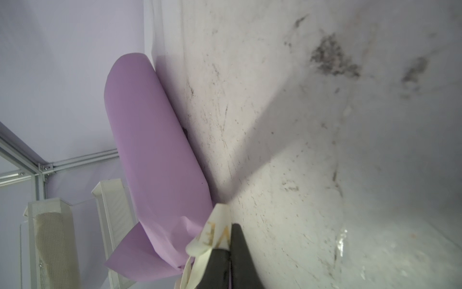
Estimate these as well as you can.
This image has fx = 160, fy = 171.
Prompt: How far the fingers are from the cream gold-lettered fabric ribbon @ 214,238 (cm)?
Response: 1.6 cm.

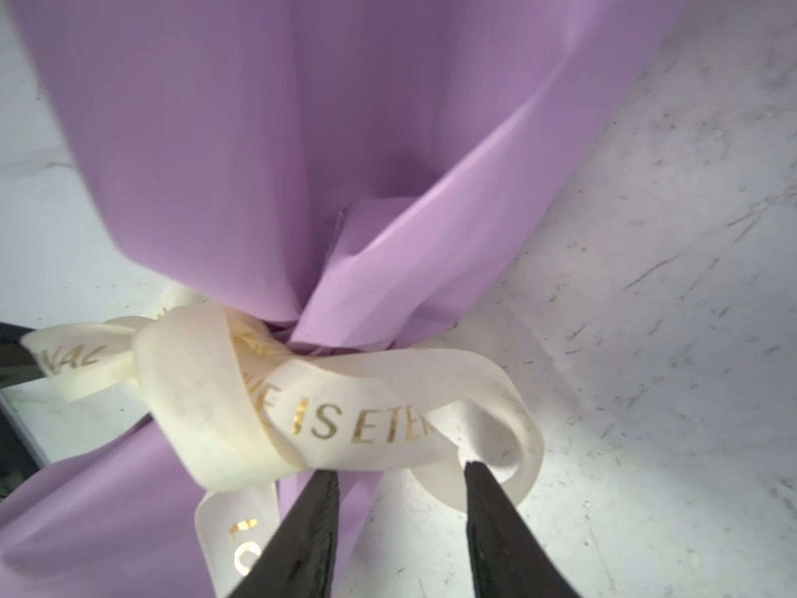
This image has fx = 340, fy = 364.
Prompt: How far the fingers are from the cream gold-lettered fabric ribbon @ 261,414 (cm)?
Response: 4.0 cm.

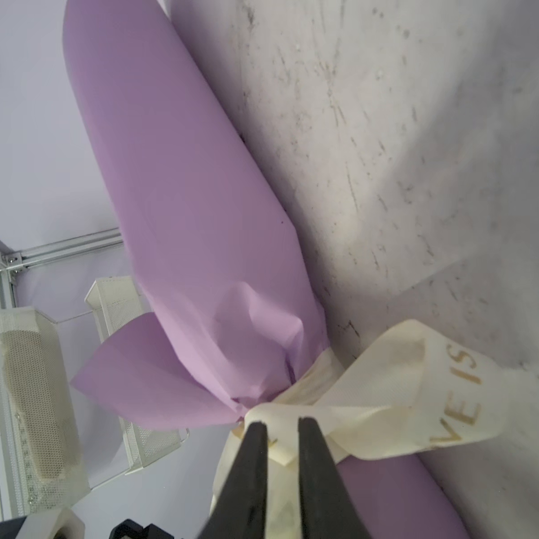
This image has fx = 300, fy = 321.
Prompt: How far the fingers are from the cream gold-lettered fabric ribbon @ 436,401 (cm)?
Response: 5.0 cm.

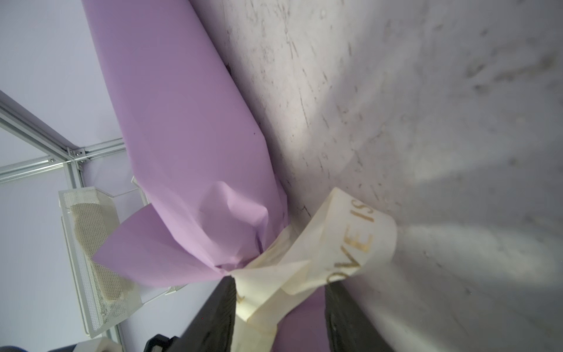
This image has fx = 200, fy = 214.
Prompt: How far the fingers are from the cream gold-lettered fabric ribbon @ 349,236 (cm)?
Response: 4.1 cm.

